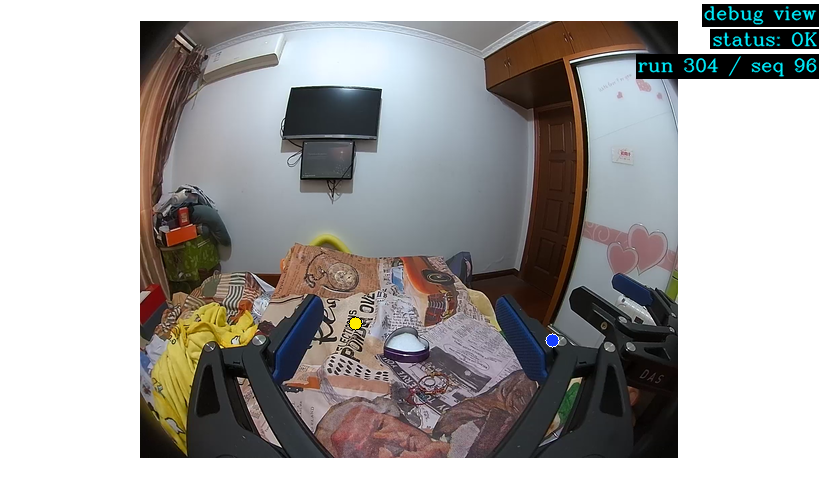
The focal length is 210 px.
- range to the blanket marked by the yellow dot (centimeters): 51
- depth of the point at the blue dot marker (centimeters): 7
